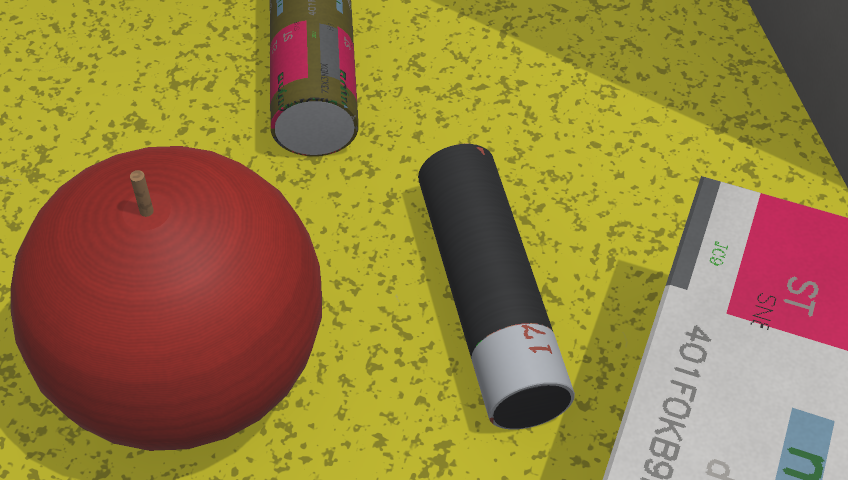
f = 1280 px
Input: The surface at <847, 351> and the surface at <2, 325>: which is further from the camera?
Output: the surface at <2, 325>
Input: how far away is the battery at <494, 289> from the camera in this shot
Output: around 269 millimetres
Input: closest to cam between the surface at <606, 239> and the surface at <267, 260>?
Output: the surface at <267, 260>
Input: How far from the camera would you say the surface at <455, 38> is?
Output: around 338 millimetres
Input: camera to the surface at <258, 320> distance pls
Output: around 233 millimetres
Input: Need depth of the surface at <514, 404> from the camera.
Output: around 259 millimetres
